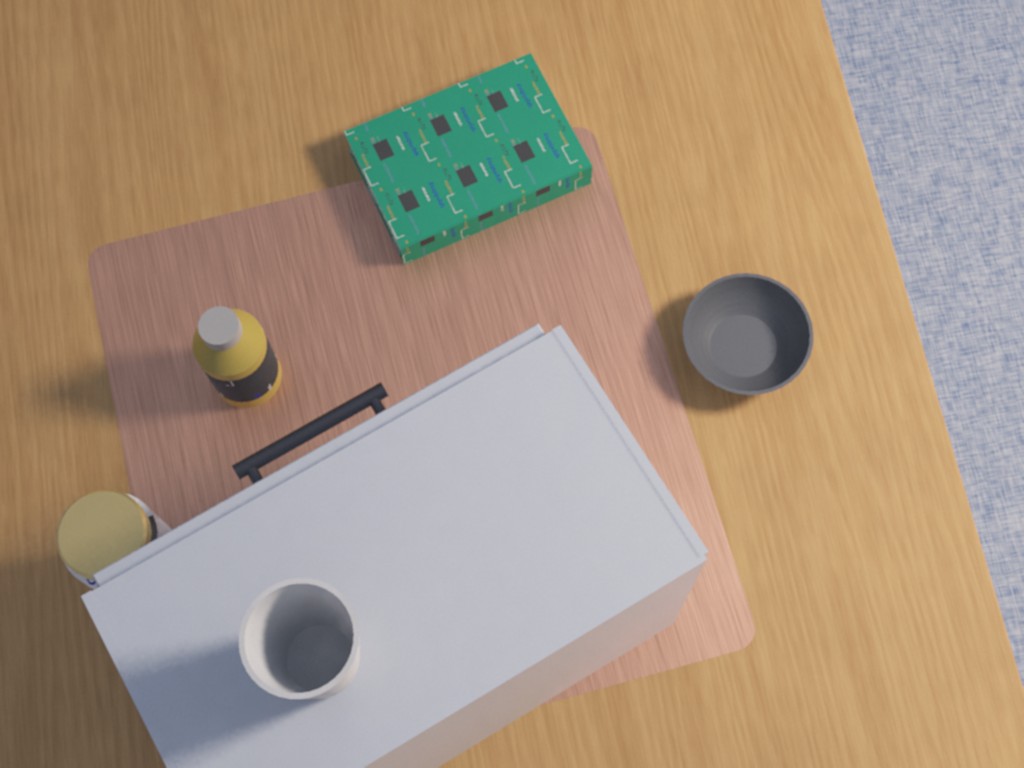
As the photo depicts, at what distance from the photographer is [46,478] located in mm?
1138

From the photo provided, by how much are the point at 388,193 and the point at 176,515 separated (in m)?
0.309

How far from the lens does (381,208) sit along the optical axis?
117.3 centimetres

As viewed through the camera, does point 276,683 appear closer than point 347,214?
Yes

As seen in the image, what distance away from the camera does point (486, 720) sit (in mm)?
970

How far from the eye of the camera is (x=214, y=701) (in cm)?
84.8

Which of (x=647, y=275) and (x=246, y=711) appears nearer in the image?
(x=246, y=711)

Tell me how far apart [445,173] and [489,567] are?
0.423 m

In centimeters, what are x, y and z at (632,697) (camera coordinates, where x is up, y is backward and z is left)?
(-23.4, -107.5, -9.0)

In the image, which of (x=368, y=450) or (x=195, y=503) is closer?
(x=368, y=450)

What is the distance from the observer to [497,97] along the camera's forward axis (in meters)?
1.204

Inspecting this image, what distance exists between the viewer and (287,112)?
1240 millimetres

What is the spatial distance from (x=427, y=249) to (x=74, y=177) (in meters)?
0.311

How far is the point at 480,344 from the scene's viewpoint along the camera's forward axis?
116.8cm

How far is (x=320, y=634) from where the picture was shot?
85.5 cm

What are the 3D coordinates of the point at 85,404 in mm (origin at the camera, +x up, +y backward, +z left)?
(-16, -1158, 342)

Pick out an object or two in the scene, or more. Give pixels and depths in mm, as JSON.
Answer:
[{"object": "bottle", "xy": [236, 357], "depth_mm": 1072}, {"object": "bowl", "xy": [748, 334], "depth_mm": 1162}]

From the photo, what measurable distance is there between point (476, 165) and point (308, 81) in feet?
0.593
